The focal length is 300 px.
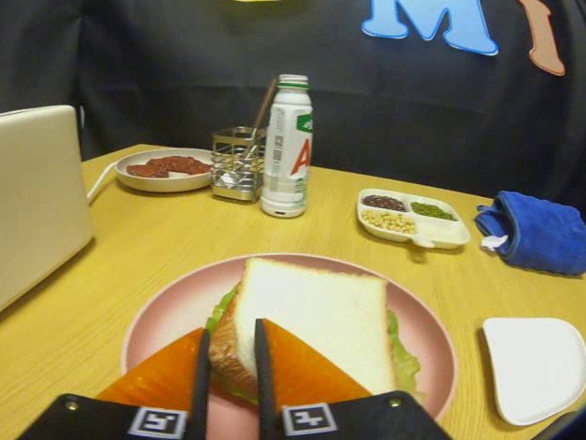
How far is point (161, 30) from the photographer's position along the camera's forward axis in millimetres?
562

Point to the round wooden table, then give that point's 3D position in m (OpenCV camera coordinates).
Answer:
(68, 327), at (-0.170, 0.104, 0.173)

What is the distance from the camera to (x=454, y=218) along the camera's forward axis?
0.396 metres

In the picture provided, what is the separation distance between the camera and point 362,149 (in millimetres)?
659

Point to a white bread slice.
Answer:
[315, 318]

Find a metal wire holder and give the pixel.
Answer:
(238, 163)

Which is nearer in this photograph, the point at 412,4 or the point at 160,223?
the point at 160,223

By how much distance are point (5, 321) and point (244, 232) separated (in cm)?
28.9

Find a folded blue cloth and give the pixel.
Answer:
(537, 234)

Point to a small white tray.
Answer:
(535, 369)

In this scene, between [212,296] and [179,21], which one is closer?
[212,296]

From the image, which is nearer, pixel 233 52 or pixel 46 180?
pixel 46 180

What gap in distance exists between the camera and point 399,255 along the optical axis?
0.330 meters

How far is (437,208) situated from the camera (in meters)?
0.425

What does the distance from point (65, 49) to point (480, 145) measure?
1.147 m

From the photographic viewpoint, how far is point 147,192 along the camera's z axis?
1.408ft

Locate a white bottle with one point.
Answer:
(287, 149)

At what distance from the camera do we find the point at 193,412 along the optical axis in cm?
6.7

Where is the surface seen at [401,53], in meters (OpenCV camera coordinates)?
(0.268, -0.411, 0.542)

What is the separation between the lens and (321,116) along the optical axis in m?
0.639

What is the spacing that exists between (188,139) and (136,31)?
1.286 feet

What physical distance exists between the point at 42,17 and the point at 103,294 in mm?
862

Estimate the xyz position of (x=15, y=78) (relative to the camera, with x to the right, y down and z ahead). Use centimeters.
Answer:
(-67.3, -40.3, 41.4)
